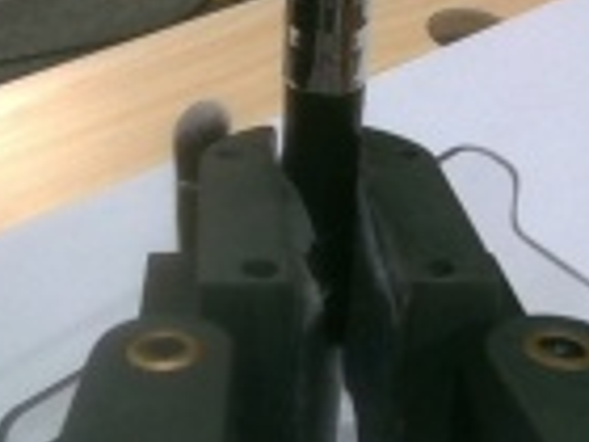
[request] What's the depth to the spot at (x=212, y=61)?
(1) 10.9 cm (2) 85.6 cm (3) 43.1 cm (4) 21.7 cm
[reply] 3
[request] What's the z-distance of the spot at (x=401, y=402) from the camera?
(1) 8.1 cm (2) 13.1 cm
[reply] 1
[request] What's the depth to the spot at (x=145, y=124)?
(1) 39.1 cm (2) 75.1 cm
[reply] 1
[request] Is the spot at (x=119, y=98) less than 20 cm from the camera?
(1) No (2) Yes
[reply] 1
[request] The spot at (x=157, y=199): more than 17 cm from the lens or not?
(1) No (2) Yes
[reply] 2
